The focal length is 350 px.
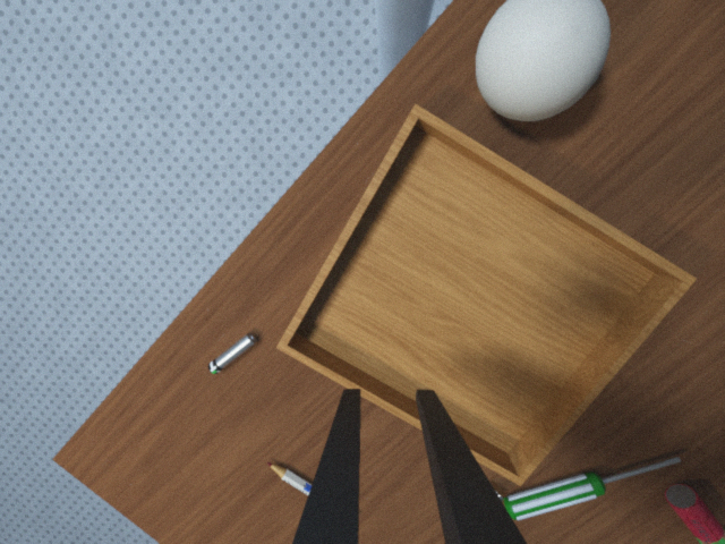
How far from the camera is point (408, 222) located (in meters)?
0.253

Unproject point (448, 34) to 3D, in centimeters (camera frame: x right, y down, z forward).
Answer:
(5.5, -15.3, 22.8)

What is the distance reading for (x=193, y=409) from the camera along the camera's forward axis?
30.1 centimetres

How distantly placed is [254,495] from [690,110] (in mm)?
441

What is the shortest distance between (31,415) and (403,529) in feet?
4.785

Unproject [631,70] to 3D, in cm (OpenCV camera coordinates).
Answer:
(17.2, -12.8, 22.6)

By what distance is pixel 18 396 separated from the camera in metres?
1.170

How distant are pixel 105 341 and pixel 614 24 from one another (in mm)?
1356

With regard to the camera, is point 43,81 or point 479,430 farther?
point 43,81

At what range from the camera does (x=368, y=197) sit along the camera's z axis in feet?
0.744

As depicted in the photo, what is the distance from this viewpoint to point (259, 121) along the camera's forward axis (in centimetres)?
93.5

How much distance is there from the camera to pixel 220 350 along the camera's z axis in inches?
11.31

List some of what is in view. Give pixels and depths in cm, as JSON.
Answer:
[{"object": "screwdriver", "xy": [568, 491], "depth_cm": 27.7}, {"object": "ball", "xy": [542, 56], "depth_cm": 17.1}, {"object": "battery", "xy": [232, 353], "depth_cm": 27.5}, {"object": "tray", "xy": [479, 297], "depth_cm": 26.1}]

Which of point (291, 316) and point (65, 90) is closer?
point (291, 316)

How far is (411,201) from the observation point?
0.818 feet

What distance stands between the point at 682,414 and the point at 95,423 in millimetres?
482

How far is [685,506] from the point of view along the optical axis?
0.269 meters
